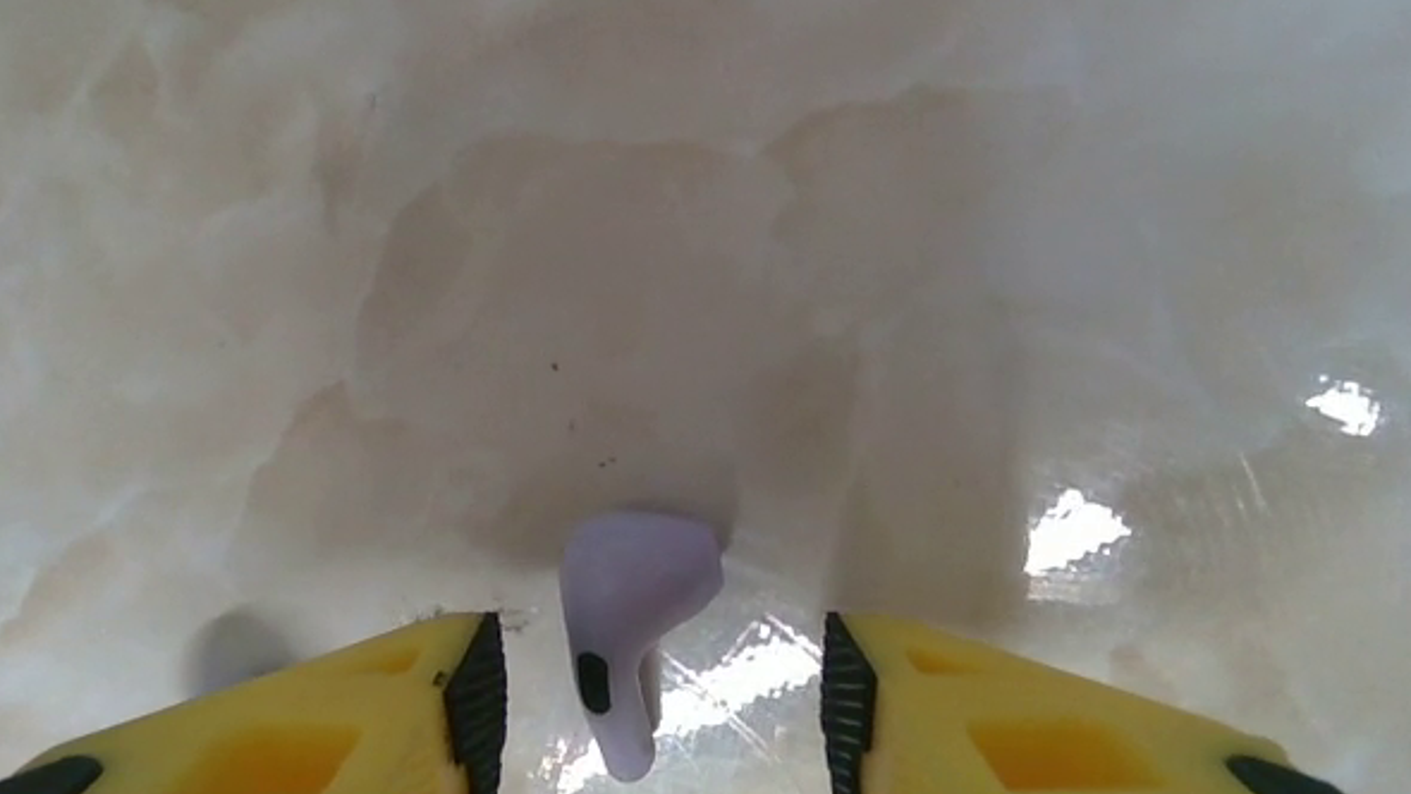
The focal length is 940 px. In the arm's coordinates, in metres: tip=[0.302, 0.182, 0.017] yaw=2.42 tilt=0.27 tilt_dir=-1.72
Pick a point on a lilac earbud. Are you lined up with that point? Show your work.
Lilac earbud: at (642, 575)
Where the gripper would land: (671, 642)
Gap right in the picture ≈ -0.003 m
Gap up in the picture ≈ 0.007 m
Picture right, in the arm's axes = (cos(yaw), sin(yaw)) = (cos(2.42), sin(2.42)) = (-0.751, 0.661)
Picture up, in the arm's axes = (-sin(yaw), cos(yaw)) = (-0.661, -0.751)
Move = gap right · picture right + gap up · picture up = -0.003 · (-0.751, 0.661) + 0.007 · (-0.661, -0.751) = (-0.002, -0.007) m
Goal = tip + move = (0.302, 0.182) + (-0.002, -0.007) = (0.300, 0.175) m
Distance to move = √((-0.002)² + (-0.007)²) = 0.007 m
Lined up (within 0.02 m)? 0.007 < 0.02, so yes
